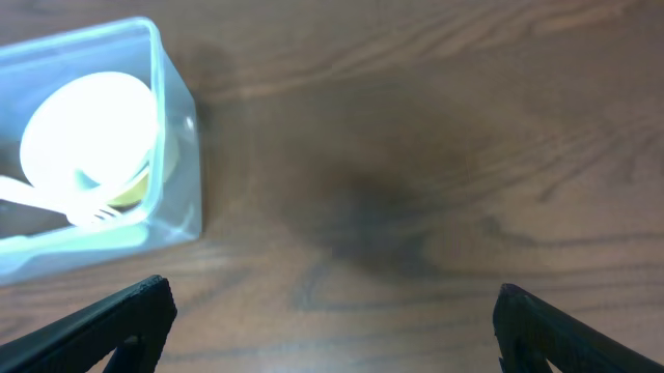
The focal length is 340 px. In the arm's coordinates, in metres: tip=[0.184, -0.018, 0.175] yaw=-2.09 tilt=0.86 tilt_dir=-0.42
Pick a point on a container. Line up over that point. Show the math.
Container: at (47, 247)
Spot straight below the gripper: (357, 326)
Gap right in the image ≈ -0.213 m
Gap up in the image ≈ 0.048 m
Image right, in the arm's axes = (cos(yaw), sin(yaw)) = (cos(-2.09), sin(-2.09)) = (-0.496, -0.868)
Image up, in the arm's axes = (-sin(yaw), cos(yaw)) = (0.868, -0.496)
Move = gap right × image right + gap up × image up = -0.213 × (-0.496, -0.868) + 0.048 × (0.868, -0.496) = (0.147, 0.161) m
New position = tip + move = (0.184, -0.018) + (0.147, 0.161) = (0.331, 0.143) m
Distance to move = √(0.147² + 0.161²) = 0.218 m
Lined up before the move (within 0.02 m)? 0.218 ≥ 0.02, so no
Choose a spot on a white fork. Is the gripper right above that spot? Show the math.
White fork: at (19, 192)
Spot straight below the gripper: (357, 326)
Gap right in the image ≈ -0.341 m
Gap up in the image ≈ 0.124 m
Image right, in the arm's axes = (cos(yaw), sin(yaw)) = (cos(-2.09), sin(-2.09)) = (-0.496, -0.868)
Image up, in the arm's axes = (-sin(yaw), cos(yaw)) = (0.868, -0.496)
Move = gap right × image right + gap up × image up = -0.341 × (-0.496, -0.868) + 0.124 × (0.868, -0.496) = (0.277, 0.234) m
New position = tip + move = (0.184, -0.018) + (0.277, 0.234) = (0.461, 0.216) m
Distance to move = √(0.277² + 0.234²) = 0.363 m
Lined up (within 0.02 m)? 0.363 ≥ 0.02, so no
